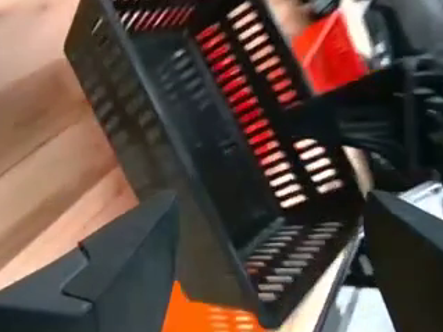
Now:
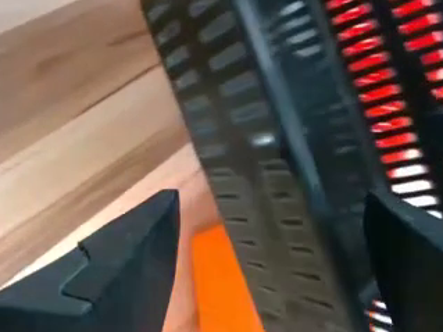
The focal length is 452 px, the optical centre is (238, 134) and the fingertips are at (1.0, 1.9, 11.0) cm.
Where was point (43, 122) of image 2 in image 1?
out of view
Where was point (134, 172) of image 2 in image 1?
[46, 218]
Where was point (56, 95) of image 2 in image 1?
out of view
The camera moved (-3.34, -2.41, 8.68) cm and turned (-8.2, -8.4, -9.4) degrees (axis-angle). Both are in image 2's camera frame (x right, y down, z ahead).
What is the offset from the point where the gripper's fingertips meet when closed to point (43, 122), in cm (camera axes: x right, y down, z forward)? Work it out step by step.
Same point in image 1: out of view, so can't triangulate
Depth by eye ≈ 18.7 cm
Right of the camera = (x − centre x) × depth / focal length = (43 − 238) × 18.7 / 452 = -8.1 cm
Down from the camera = (y − centre y) × depth / focal length = (122 − 134) × 18.7 / 452 = -0.5 cm
Offset = (right, down, depth) − fingertips = (-8.1, -0.5, 18.7) − (1.0, 1.9, 11.0) = (-9.1, -2.4, 7.7) cm
Would the fingertips close on that exact spot? no
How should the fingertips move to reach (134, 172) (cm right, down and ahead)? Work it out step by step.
Same point in image 1: (46, 218)
Lens distortion: small
With the camera's turn undone = (46, 218) rotated by (8.2, 8.4, 9.4) degrees = (116, 125)
Shift in y = 125 − 172 = -47 px
Pixels from centre = 125 − 134 = -9 px
Depth = (focal length × move down − pixels from centre × move ahead) / shift = (452 × (-2.41) − (-9) × 8.68) / (-47) = (-1089.32 − (-78.12)) / (-47) = -1011.2 / (-47) = 21.5 cm
Right of the camera = (x − centre x) × depth / focal length = (134 − 238) × 21.5 / 452 = -4.9 cm
Down from the camera = (y − centre y) × depth / focal length = (172 − 134) × 21.5 / 452 = 1.8 cm
Offset = (right, down, depth) − fingertips = (-4.9, 1.8, 21.5) − (1.0, 1.9, 11.0) = (-5.9, -0.1, 10.5) cm
Would the fingertips close on that exact spot? no
